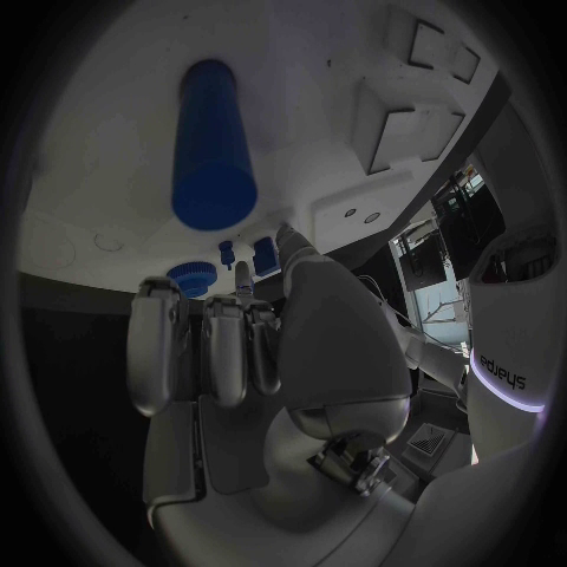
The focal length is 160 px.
Looking through the camera, point [247, 233] is about 13.7cm away.
The estimated depth of the blue cylinder at [213, 148] from the camera is 2.2cm.
Point [242, 208] lies at roughly 3.1cm from the camera.
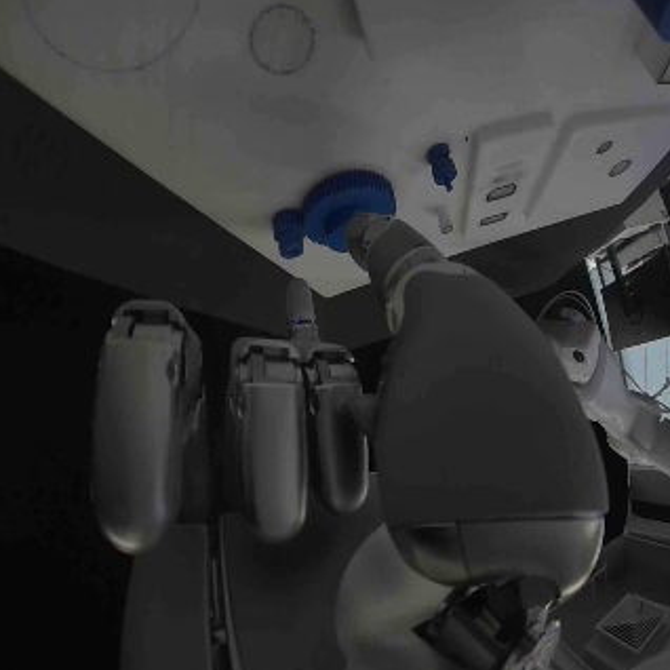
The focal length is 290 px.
Looking through the camera, point [367, 205] is about 15.9cm away.
The estimated depth of point [331, 285] from the camera is 30.9cm.
Point [525, 89] lies at roughly 10.0cm from the camera.
